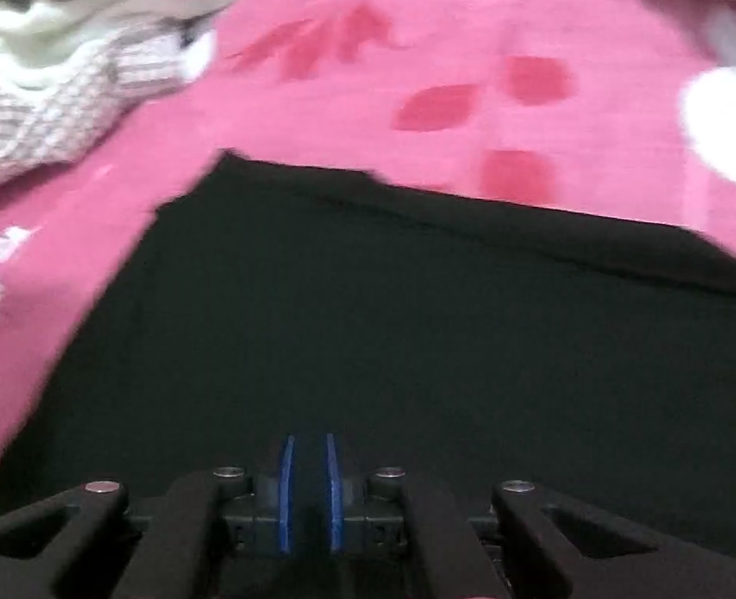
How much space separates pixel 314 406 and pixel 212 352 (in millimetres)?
61

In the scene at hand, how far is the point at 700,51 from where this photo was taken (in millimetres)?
318

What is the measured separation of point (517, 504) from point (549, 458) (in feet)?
0.445

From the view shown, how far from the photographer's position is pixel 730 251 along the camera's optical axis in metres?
0.248

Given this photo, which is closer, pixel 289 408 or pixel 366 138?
pixel 289 408

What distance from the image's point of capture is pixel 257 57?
41.1 cm

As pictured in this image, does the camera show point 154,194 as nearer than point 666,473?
No

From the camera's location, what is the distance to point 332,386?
0.246m

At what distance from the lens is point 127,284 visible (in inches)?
12.09

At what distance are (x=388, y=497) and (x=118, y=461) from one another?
0.649 feet

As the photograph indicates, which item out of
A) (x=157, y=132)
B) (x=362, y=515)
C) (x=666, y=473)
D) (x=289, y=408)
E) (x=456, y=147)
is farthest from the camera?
(x=157, y=132)

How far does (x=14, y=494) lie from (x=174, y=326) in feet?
0.409

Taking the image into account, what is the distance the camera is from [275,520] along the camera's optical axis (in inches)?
3.37

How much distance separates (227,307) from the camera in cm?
28.1

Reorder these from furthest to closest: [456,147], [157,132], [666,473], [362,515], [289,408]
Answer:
[157,132] > [456,147] > [289,408] > [666,473] > [362,515]

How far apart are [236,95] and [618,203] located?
0.267m

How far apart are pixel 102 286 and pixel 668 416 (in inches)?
11.60

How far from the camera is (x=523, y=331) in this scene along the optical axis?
239 mm

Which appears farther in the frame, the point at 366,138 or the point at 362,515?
the point at 366,138

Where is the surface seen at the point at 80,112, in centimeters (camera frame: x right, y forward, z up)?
(-20.6, 37.3, 13.7)

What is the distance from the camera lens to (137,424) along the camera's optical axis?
25.7 centimetres

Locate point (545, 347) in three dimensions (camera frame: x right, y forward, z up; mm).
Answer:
(73, 233, -20)

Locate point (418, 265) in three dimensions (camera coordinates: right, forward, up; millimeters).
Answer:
(23, 268, 15)
